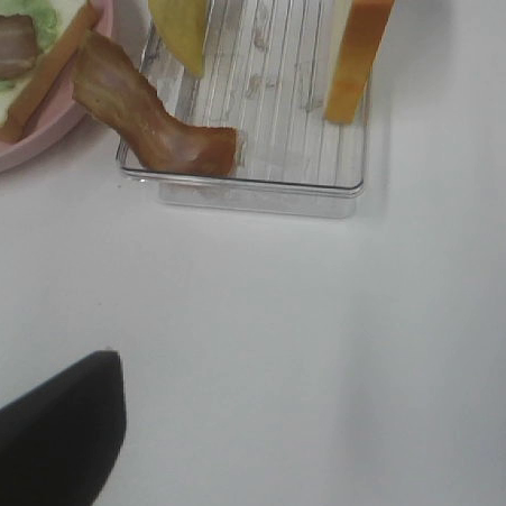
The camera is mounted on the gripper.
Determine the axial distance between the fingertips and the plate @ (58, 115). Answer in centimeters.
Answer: Estimated 23.4 centimeters.
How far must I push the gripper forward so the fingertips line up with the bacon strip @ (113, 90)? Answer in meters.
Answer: 0.198 meters along the approach axis.
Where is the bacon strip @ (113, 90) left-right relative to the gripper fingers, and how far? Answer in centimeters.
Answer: Close to 10.9 centimeters left.
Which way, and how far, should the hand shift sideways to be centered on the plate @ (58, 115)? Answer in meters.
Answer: 0.155 meters left.
